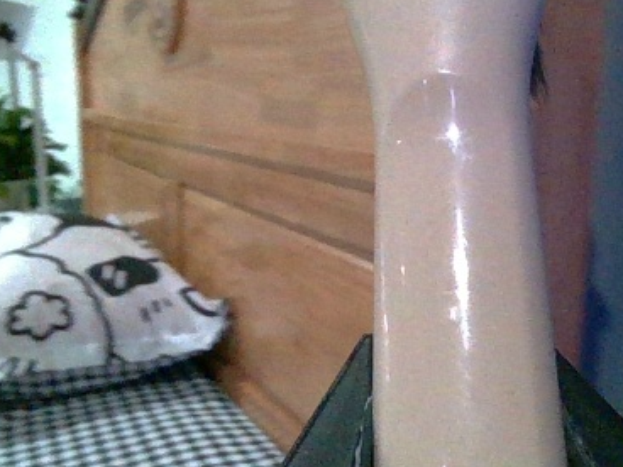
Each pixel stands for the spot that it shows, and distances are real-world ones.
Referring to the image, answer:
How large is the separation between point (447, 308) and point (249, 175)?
0.721 metres

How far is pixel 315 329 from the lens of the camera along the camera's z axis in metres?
0.689

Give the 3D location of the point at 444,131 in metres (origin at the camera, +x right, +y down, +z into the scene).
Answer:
(0.018, -0.014, 0.091)

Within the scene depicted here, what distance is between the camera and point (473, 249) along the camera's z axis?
3.29 inches

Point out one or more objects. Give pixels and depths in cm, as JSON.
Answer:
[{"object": "pale pink brush handle", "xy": [454, 185], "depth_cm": 8.8}]

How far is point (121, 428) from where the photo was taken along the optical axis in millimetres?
852

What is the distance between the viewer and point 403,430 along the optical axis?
0.256 ft

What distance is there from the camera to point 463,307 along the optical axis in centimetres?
8.1

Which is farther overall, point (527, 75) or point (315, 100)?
point (315, 100)

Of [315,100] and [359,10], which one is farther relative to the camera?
[315,100]

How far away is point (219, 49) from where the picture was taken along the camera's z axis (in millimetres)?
834

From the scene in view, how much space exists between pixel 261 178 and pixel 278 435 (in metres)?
0.286

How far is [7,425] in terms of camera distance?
87.3 cm

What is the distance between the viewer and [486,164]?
89mm

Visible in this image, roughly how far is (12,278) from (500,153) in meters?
0.836

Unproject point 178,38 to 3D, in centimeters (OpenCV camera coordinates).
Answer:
(-17.4, -26.0, 91.2)

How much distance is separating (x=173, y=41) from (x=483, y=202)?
899 mm

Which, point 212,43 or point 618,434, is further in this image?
point 212,43
